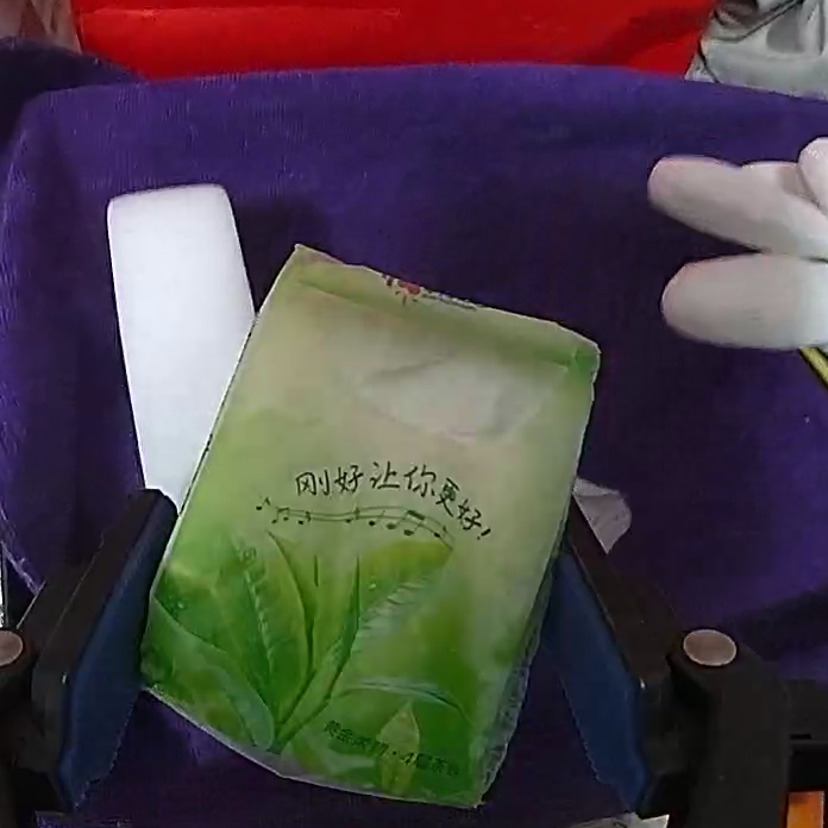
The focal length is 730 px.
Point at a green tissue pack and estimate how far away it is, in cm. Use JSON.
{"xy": [351, 579], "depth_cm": 9.5}
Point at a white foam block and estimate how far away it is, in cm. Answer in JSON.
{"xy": [186, 311], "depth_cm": 15.2}
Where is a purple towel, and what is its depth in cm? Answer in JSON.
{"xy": [496, 187], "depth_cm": 24.0}
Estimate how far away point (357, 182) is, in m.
0.229
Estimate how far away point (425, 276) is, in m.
0.222
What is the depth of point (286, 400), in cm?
10.7
